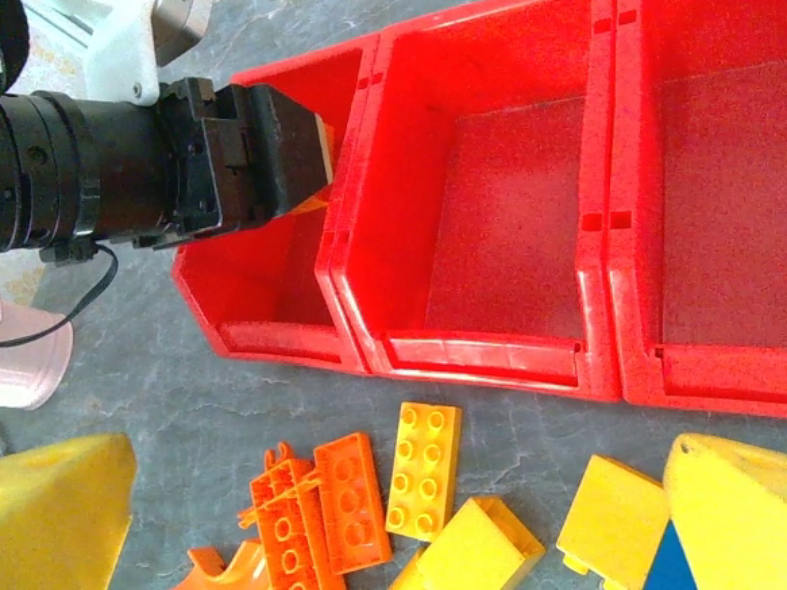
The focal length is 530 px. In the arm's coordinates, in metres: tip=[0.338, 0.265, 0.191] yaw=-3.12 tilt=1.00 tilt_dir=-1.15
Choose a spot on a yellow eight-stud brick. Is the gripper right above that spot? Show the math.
Yellow eight-stud brick: pixel (424, 469)
Spot straight below the gripper: (595, 483)
Gap right in the picture ≈ -0.087 m
Gap up in the picture ≈ 0.010 m
Picture right, in the arm's axes = (cos(yaw), sin(yaw)) = (cos(-3.12), sin(-3.12)) = (-1.000, -0.022)
Picture up, in the arm's axes = (-sin(yaw), cos(yaw)) = (0.022, -1.000)
Move = gap right × picture right + gap up × picture up = -0.087 × (-1.000, -0.022) + 0.010 × (0.022, -1.000) = (0.087, -0.008) m
Goal = tip + move = (0.338, 0.265) + (0.087, -0.008) = (0.425, 0.257) m
Distance to move = √(0.087² + (-0.008)²) = 0.087 m
Lined up (within 0.02 m)? 0.087 ≥ 0.02, so no
